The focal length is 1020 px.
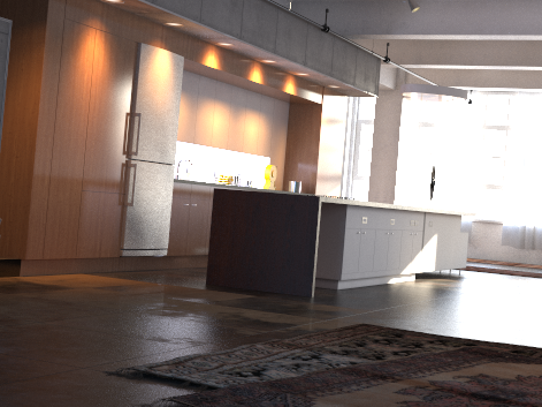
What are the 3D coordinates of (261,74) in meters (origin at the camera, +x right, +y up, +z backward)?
(-0.13, 1.73, -13.62)

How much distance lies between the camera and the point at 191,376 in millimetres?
4774

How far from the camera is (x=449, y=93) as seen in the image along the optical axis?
596 inches

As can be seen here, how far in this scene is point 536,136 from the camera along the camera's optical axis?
73.6 ft

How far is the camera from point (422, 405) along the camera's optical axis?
14.8ft

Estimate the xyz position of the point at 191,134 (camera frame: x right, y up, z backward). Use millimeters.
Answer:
(-1026, 892, -13094)

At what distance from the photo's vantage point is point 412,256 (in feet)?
43.3

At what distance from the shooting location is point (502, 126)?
2286cm

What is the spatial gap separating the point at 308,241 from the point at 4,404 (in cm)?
601

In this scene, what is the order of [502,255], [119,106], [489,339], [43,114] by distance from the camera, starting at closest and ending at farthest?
[489,339] → [43,114] → [119,106] → [502,255]

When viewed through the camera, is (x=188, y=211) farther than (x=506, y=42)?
No

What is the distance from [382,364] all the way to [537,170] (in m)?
17.6

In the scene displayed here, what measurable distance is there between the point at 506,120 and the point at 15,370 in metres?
19.5

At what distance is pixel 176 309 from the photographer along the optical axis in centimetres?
772

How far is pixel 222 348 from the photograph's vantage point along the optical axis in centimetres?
591

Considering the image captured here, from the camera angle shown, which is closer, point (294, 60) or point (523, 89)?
point (294, 60)

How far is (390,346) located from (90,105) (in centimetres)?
470

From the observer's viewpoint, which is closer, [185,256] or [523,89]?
[185,256]

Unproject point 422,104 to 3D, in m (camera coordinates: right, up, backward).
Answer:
(3.51, 2.29, -23.63)

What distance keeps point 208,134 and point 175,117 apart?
6.78 ft

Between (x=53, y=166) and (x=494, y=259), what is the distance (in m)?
15.0

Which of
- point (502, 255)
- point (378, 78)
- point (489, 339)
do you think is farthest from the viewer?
point (502, 255)

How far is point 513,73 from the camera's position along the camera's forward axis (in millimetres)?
19962
